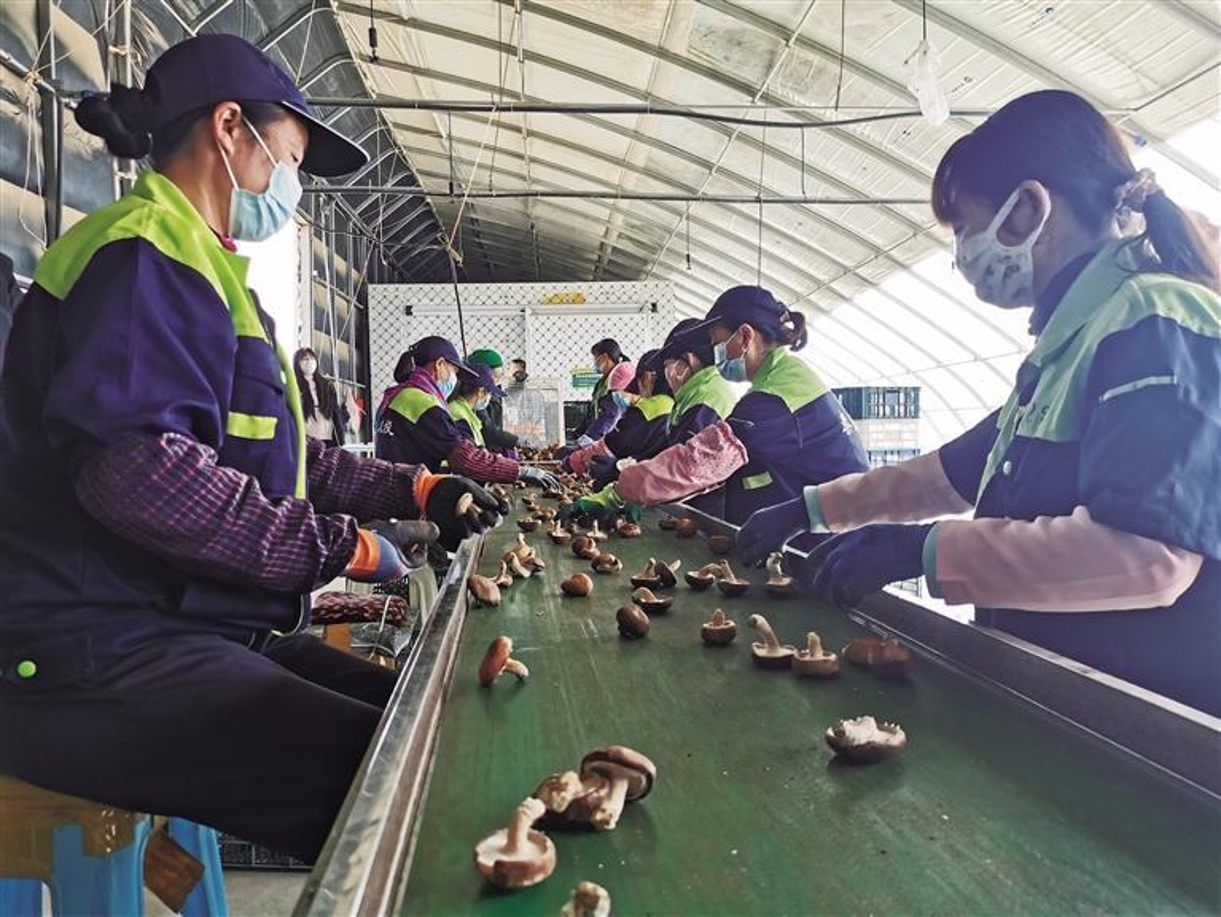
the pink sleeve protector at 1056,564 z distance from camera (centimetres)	90.6
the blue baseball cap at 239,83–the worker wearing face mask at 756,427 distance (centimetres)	121.4
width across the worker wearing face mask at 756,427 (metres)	0.431
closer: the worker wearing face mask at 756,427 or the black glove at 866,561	black glove
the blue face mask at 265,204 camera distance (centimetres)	117.1
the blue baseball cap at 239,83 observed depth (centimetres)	109.1
